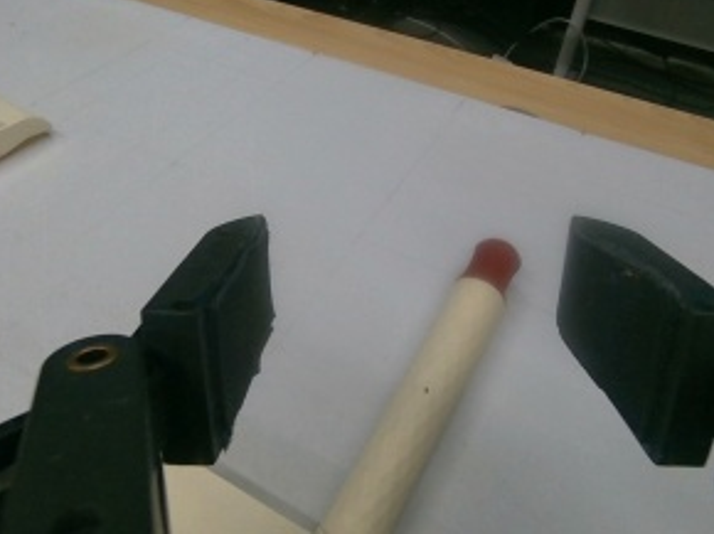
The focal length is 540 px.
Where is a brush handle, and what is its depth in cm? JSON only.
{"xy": [414, 417], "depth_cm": 18.2}
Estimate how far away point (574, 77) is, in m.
1.54
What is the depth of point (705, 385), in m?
0.07
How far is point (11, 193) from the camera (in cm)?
28.2
